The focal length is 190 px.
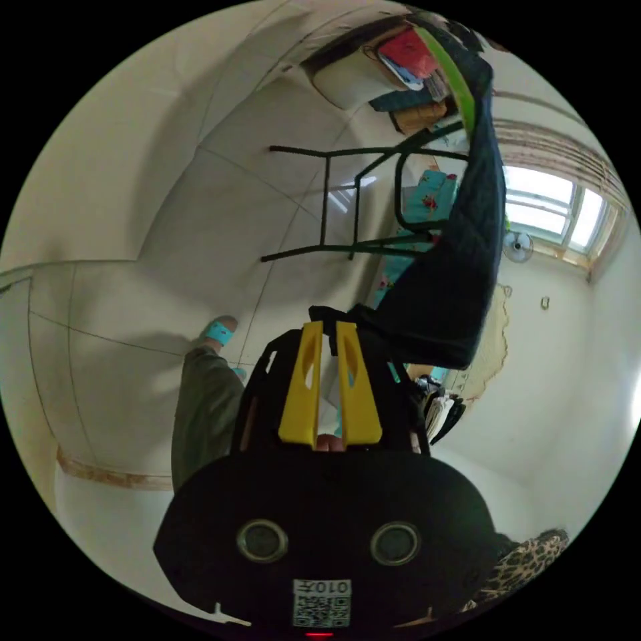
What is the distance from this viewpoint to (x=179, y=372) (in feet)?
1.929
